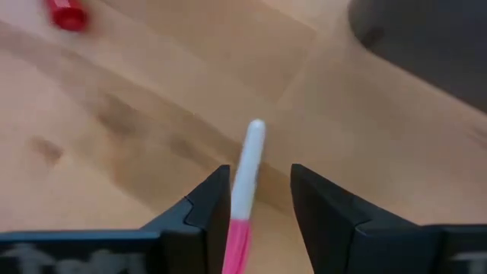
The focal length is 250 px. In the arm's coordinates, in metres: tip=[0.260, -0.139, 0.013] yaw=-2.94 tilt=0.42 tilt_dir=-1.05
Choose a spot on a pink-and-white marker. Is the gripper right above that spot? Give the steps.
Pink-and-white marker: at (247, 175)
Where the gripper would land: (268, 171)
Offset right in the image ≈ -0.012 m
Offset up in the image ≈ -0.002 m
Image right, in the arm's axes = (cos(yaw), sin(yaw)) = (cos(-2.94), sin(-2.94)) = (-0.980, -0.200)
Image up, in the arm's axes = (-sin(yaw), cos(yaw)) = (0.200, -0.980)
Move = offset right · image right + offset up · image up = -0.012 · (-0.980, -0.200) + (-0.002) · (0.200, -0.980) = (0.011, 0.004) m
New position = tip + move = (0.260, -0.139) + (0.011, 0.004) = (0.271, -0.135) m
Distance to move = √(0.011² + 0.004²) = 0.012 m
Lined up (within 0.02 m)? 0.012 < 0.02, so yes
